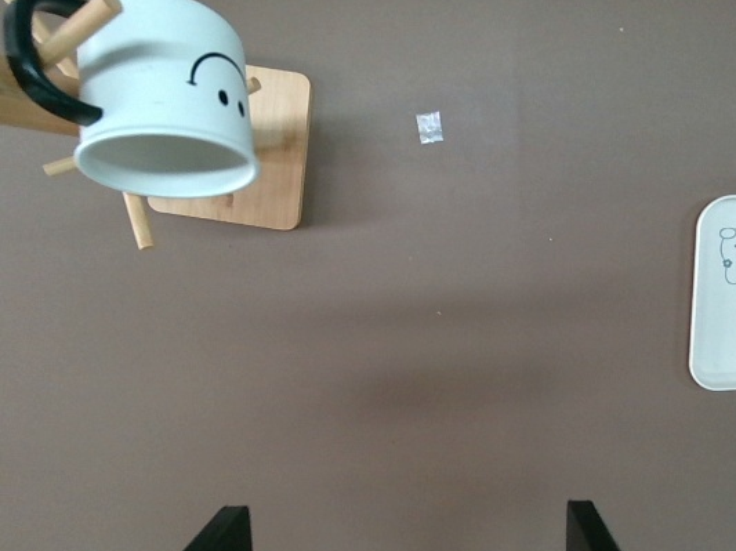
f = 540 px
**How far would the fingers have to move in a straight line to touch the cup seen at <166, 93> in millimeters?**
~231 mm

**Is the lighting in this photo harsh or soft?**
Fairly soft and dim.

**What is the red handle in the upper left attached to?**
The handle is black, not red, and it is attached to a white mug.

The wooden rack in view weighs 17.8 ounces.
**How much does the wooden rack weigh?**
17.8 ounces.

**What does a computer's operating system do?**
It manages the hardware and lets other programs run.

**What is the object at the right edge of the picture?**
It is a white tray with rounded corners, partly cut off by the frame.

